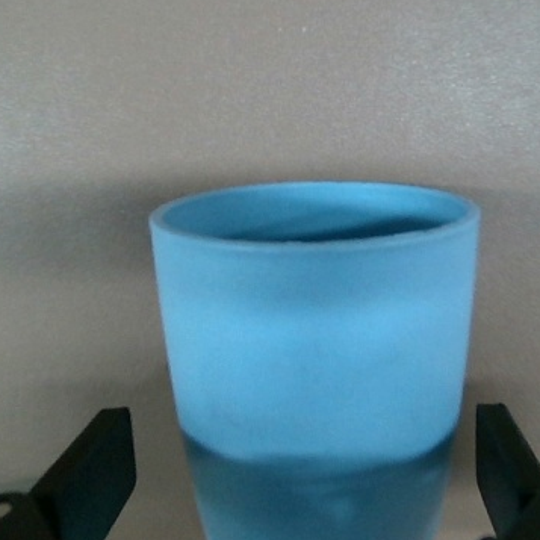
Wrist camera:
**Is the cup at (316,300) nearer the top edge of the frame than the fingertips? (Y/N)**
Y

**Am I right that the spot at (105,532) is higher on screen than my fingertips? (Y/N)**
N

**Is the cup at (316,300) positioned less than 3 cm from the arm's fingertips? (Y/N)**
N

